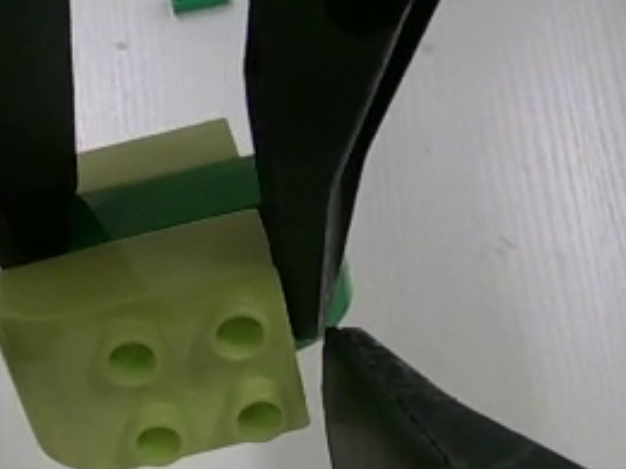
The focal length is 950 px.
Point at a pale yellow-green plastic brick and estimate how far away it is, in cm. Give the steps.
Location: (148, 349)
Opposite edges: (16, 384), (284, 317)
Size in pixels = √((284 − 16)² + (384 − 317)²) = 276 px
Physical size ≈ 4.3 cm
Depth = focal length × physical size ÷ size in pixels = 950 × 4.3 ÷ 276 = 14.8 cm
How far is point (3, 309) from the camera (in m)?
0.144
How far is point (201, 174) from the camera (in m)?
0.165
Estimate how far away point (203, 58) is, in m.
0.387
